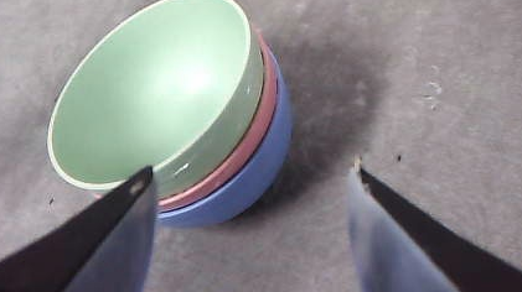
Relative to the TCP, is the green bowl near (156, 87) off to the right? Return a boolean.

false

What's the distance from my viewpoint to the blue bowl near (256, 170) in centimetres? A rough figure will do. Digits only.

34

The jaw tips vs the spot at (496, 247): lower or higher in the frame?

higher

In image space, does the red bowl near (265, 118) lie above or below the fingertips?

above

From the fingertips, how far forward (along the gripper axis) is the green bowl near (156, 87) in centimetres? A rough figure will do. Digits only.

28

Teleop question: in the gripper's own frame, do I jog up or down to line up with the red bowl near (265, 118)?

down

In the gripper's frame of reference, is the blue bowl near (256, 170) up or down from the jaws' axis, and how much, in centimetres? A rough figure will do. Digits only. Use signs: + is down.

11

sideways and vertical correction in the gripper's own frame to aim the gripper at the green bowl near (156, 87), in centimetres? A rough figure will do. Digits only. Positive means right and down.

-7, 9

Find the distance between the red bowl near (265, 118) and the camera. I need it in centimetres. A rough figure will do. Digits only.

33

